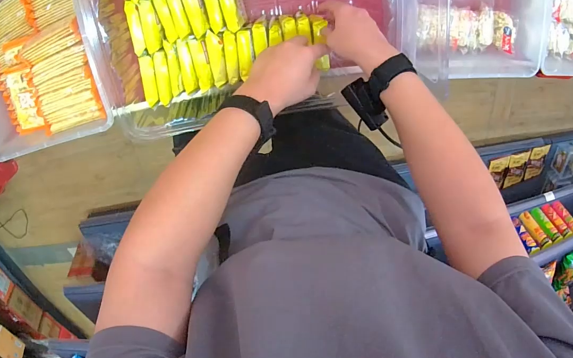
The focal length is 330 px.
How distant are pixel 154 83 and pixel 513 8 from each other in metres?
0.76

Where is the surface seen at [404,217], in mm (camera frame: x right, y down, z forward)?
(156, 50, 415)

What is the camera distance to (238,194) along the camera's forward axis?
0.42 m

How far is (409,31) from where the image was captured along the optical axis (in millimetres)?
447

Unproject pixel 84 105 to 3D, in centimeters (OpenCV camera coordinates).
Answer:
(-32.6, -11.9, 44.8)

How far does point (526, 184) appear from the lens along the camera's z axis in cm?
177.2

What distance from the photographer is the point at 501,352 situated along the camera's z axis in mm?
167

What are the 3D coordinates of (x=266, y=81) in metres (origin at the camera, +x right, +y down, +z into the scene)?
(-0.025, -0.123, 0.405)

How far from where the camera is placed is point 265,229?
370 millimetres

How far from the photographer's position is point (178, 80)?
1.682ft

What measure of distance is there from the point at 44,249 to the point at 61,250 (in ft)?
0.57

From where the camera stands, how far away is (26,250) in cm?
169.5

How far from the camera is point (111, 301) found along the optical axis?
0.787 ft

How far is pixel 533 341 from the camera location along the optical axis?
0.546 feet
